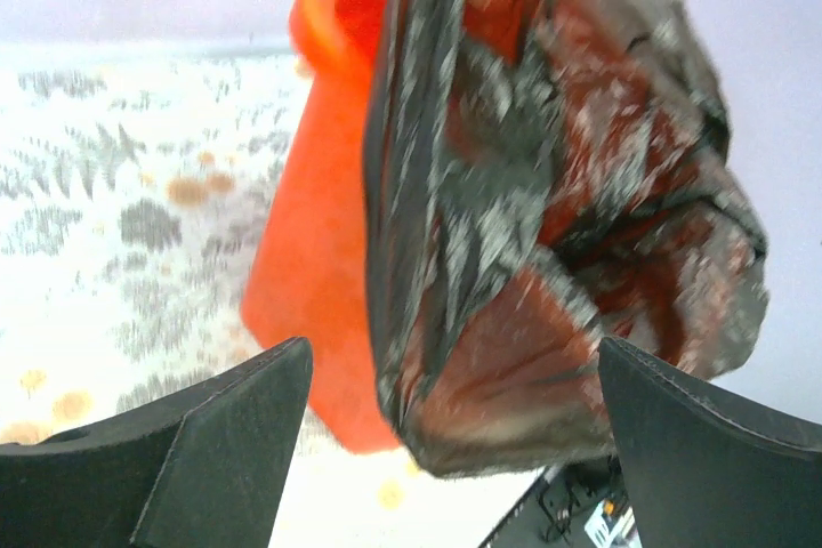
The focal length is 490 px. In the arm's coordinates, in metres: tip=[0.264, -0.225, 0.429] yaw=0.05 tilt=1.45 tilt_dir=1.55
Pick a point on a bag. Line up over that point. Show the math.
Bag: at (564, 228)
Where the gripper would land: (224, 501)
Error right in the picture ≈ 0.156 m
Error up in the picture ≈ 0.172 m
Picture right, in the arm's axes = (cos(yaw), sin(yaw)) = (cos(0.05), sin(0.05)) = (0.999, 0.050)
Picture up, in the arm's axes = (-sin(yaw), cos(yaw)) = (-0.050, 0.999)
Move = error right · picture right + error up · picture up = 0.156 · (0.999, 0.050) + 0.172 · (-0.050, 0.999) = (0.147, 0.180) m
Goal = tip + move = (0.264, -0.225) + (0.147, 0.180) = (0.411, -0.045) m
Length of the move = √(0.147² + 0.180²) = 0.232 m
Lined up before moving (within 0.02 m)? 0.232 ≥ 0.02, so no
